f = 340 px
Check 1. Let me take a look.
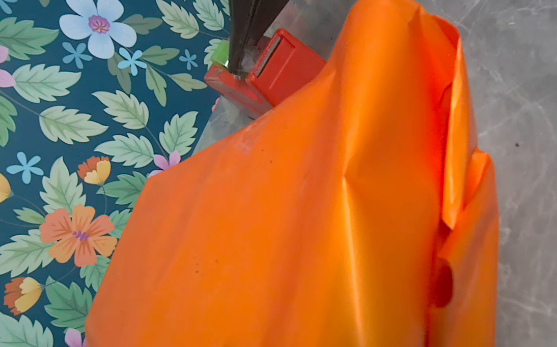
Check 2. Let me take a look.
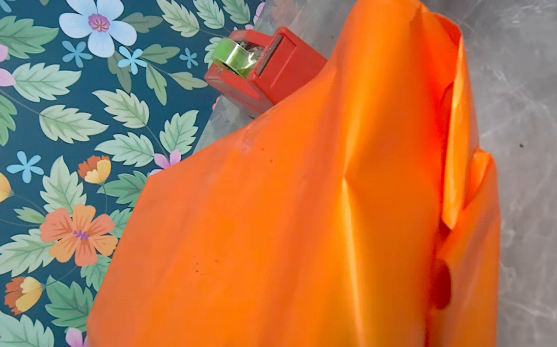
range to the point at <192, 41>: 0.598 m
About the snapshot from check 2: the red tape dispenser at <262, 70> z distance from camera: 0.249 m
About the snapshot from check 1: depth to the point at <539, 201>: 0.121 m
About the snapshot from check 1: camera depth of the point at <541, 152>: 0.130 m
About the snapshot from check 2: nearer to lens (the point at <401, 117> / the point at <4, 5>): The point at <401, 117>
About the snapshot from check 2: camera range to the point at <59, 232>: 0.478 m
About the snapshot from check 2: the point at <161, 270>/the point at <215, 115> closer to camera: The point at <161, 270>
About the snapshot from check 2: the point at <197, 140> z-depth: 0.580 m
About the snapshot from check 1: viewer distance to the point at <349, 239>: 0.070 m
